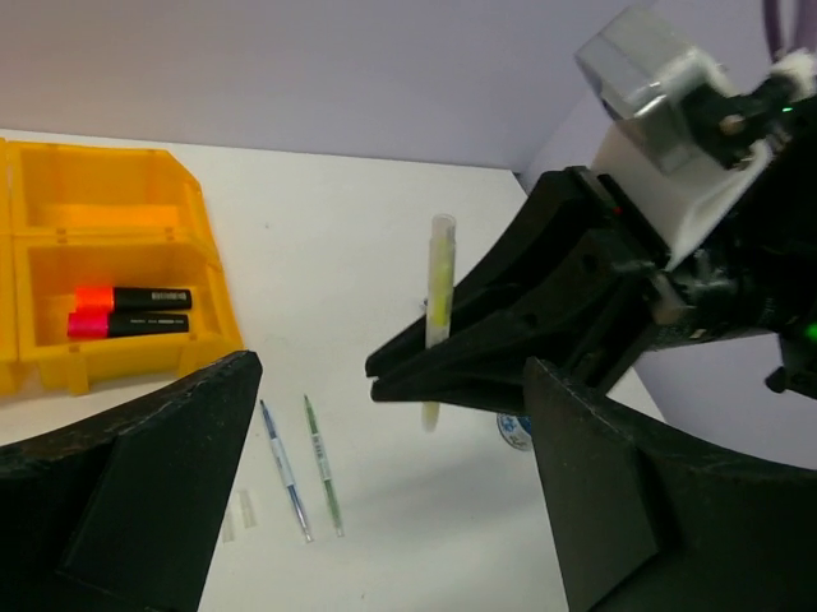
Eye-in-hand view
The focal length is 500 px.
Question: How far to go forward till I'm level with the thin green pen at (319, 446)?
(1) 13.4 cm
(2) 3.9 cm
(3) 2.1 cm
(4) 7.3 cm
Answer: 1

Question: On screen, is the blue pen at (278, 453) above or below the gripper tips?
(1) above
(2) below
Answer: 2

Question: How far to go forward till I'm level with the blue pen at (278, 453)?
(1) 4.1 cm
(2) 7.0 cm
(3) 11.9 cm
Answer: 3

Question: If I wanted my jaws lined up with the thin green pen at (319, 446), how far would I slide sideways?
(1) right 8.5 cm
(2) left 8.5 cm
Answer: 2

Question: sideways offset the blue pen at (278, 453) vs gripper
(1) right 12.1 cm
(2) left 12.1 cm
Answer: 2

